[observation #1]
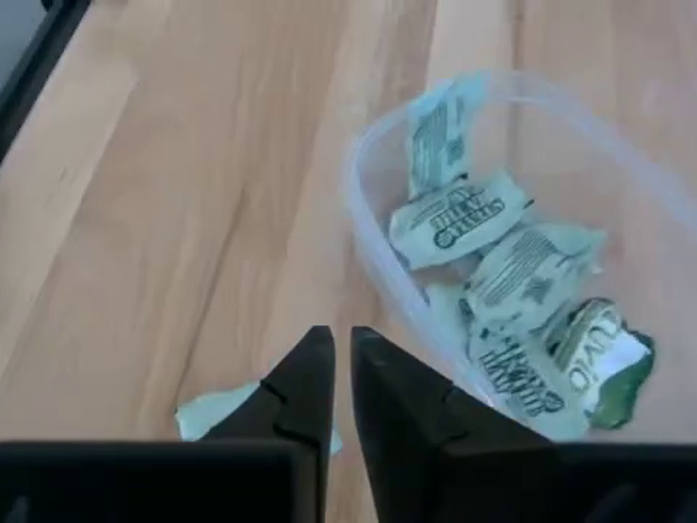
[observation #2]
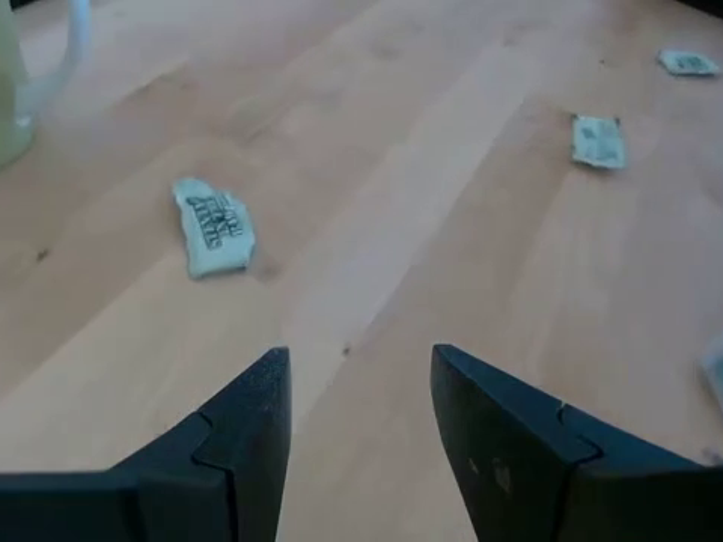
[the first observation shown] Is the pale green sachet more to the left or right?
right
